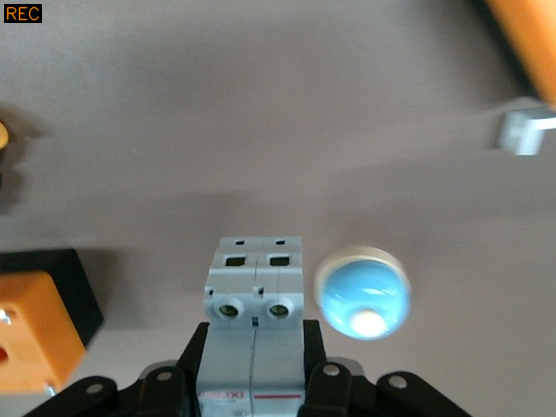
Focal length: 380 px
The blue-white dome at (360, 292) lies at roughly 0.243 m from the camera.
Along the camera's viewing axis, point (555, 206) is 0.239 m out.
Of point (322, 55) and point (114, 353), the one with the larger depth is point (114, 353).
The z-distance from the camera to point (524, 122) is 0.202 m.
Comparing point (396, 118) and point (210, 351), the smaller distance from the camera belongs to point (210, 351).
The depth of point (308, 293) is 0.286 m.
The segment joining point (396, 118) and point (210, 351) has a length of 0.165 m.
